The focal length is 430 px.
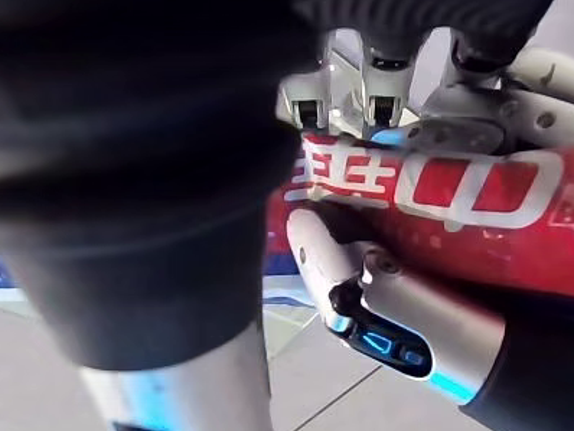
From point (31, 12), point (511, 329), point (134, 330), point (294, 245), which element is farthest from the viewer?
point (294, 245)

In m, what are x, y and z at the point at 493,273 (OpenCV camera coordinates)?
(0.048, 0.013, 0.095)

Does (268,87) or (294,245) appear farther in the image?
(294,245)

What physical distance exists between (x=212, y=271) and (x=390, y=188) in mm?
64

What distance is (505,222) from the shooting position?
0.095m

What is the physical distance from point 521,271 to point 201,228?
0.241 feet

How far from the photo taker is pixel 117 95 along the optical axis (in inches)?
1.77

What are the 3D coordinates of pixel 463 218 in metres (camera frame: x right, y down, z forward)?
(0.043, 0.000, 0.102)

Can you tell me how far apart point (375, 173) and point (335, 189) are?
1.4cm

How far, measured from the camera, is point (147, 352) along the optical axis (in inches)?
2.74

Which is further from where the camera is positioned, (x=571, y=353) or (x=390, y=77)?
(x=390, y=77)

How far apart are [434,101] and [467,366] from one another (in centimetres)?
9.8

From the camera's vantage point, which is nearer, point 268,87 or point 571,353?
point 268,87

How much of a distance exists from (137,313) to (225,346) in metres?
0.020

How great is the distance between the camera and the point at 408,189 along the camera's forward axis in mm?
112

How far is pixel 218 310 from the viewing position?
0.073m

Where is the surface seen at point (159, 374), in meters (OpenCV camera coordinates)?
(-0.021, 0.027, 0.073)

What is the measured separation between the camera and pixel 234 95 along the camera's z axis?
0.162ft

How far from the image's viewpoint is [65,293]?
0.059m

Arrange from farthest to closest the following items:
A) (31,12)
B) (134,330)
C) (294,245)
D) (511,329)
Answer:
1. (294,245)
2. (511,329)
3. (134,330)
4. (31,12)

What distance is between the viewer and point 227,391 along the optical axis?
0.084 metres

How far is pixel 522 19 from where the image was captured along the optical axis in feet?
0.213
